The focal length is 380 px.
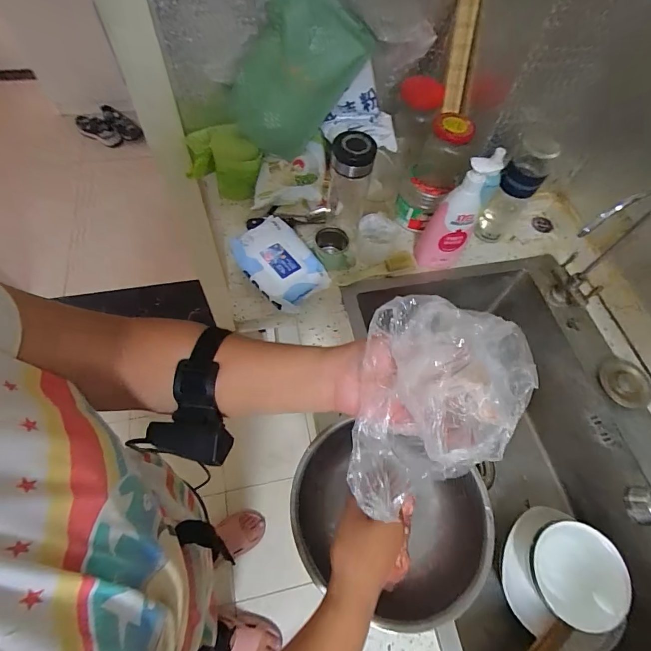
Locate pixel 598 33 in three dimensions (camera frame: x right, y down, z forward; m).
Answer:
(0.363, -0.388, 0.504)

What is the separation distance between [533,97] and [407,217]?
264mm

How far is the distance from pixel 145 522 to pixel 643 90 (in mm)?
834

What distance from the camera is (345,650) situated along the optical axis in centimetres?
28.8

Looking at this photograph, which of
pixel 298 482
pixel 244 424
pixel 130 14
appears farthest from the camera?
pixel 244 424

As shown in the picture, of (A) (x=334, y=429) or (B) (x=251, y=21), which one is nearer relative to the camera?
(A) (x=334, y=429)

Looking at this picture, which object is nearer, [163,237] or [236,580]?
[236,580]

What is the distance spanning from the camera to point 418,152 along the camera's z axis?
84.1cm

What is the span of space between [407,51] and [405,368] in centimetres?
63.8

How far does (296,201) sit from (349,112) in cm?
19.1

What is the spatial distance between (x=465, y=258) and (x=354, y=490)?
56.1 cm

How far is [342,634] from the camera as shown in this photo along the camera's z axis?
0.962ft

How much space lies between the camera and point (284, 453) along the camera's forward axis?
50.67 inches

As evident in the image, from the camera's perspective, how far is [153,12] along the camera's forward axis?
1.926 feet

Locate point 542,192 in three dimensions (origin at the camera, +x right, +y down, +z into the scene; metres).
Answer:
(0.443, -0.271, 0.774)

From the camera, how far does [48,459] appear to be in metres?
0.229

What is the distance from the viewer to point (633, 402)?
60.7 centimetres

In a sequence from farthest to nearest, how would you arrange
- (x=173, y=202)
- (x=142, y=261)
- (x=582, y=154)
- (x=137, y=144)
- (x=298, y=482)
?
(x=142, y=261) → (x=173, y=202) → (x=137, y=144) → (x=582, y=154) → (x=298, y=482)

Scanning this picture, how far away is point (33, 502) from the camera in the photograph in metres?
0.212

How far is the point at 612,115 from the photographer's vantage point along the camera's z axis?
0.596 m

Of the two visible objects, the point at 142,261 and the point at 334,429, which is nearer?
the point at 334,429

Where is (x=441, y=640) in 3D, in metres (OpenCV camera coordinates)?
(0.142, 0.385, 0.463)

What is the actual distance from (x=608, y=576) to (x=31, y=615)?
714mm
